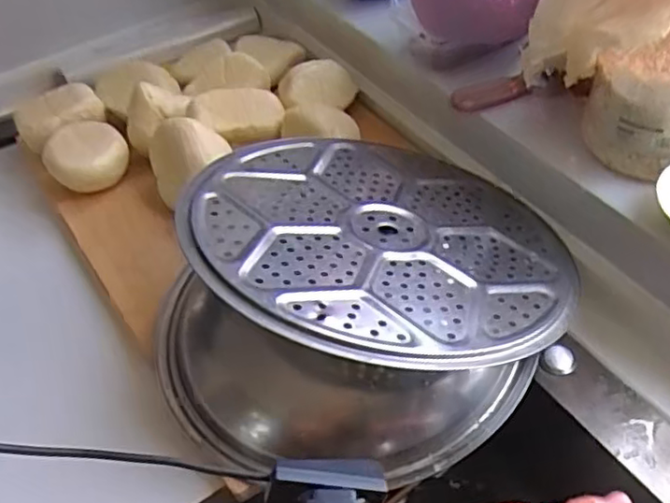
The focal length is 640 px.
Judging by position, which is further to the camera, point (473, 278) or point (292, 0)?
point (292, 0)

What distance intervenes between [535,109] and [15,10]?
76.4cm

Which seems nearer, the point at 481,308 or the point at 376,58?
the point at 481,308

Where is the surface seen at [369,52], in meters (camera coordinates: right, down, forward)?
(0.049, -0.252, 0.847)

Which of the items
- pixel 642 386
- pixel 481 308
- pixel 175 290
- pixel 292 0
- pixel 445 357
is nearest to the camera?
pixel 445 357

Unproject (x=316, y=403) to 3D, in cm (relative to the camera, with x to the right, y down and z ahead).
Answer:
(-1.5, 13.6, 56.3)

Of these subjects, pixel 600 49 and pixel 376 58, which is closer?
pixel 600 49

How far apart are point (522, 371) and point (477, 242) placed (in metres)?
0.130

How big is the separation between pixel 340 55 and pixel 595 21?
41.6 cm

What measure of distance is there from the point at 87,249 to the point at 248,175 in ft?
0.767

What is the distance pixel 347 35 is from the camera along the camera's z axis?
885 millimetres

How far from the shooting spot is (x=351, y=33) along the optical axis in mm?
873

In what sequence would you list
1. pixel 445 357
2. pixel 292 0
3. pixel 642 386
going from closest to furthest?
pixel 445 357
pixel 642 386
pixel 292 0

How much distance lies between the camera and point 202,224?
1.795 ft

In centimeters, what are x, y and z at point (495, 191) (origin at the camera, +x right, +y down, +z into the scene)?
(17.6, -6.4, 68.4)

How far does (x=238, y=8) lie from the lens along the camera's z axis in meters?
1.026

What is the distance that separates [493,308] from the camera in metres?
0.512

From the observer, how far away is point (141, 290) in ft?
2.230

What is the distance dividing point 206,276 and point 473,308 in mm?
211

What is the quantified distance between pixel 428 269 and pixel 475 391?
4.62 inches

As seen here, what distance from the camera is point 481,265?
56.6 cm

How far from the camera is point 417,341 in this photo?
0.463 m

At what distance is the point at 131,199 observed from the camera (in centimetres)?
79.2
